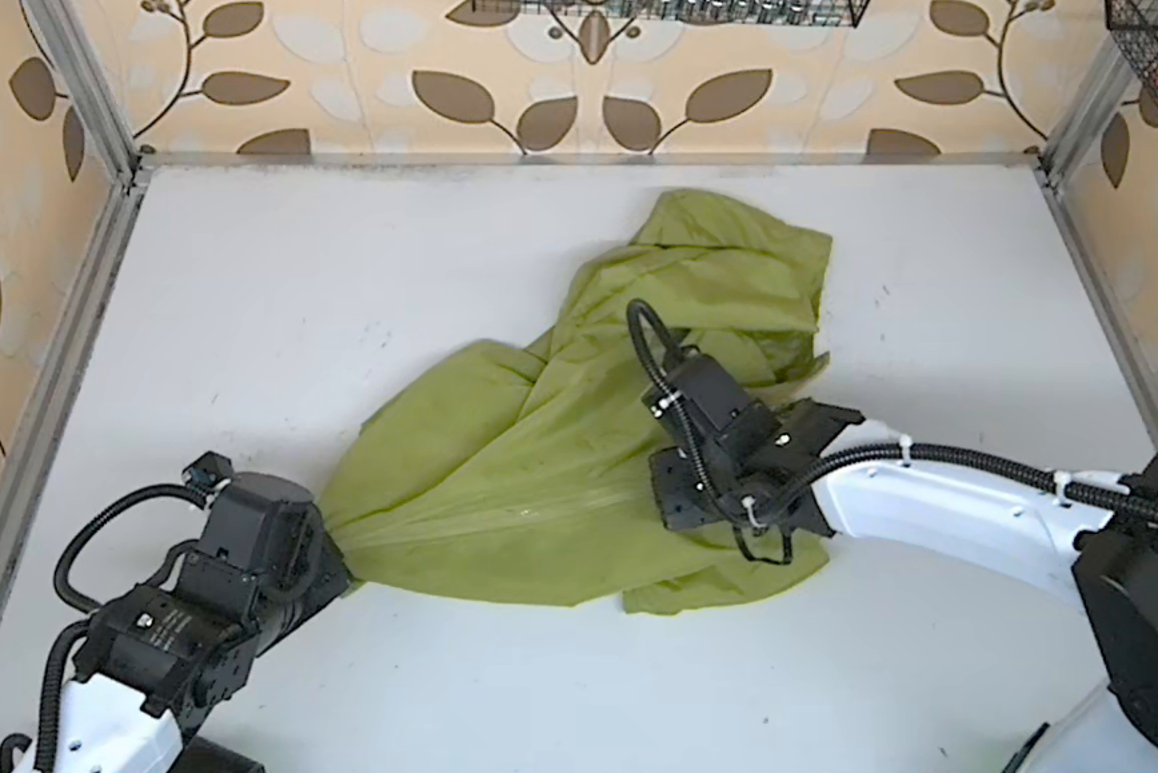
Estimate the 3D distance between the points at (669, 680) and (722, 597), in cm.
8.7
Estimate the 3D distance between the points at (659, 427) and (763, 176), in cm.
58.0
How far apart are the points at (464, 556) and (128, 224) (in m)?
0.614
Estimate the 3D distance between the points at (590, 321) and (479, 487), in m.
0.221
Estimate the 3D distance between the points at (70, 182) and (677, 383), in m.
0.822
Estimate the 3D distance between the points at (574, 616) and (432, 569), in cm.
13.1
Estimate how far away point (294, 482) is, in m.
0.668
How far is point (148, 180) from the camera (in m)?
1.223
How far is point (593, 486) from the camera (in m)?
0.911
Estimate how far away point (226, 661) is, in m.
0.570
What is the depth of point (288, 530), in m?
0.640
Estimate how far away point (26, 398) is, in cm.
107.4
